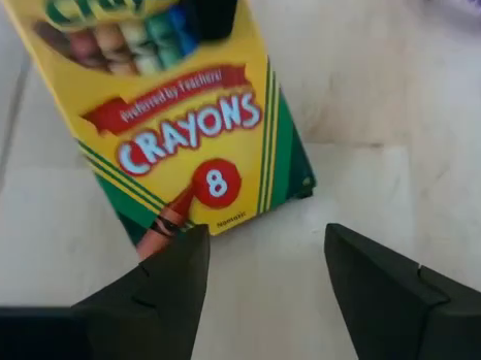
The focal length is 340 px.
In this image, is the crayon box at (169, 98) less than 5 inches from the tips of the fingers?
(a) No
(b) Yes

b

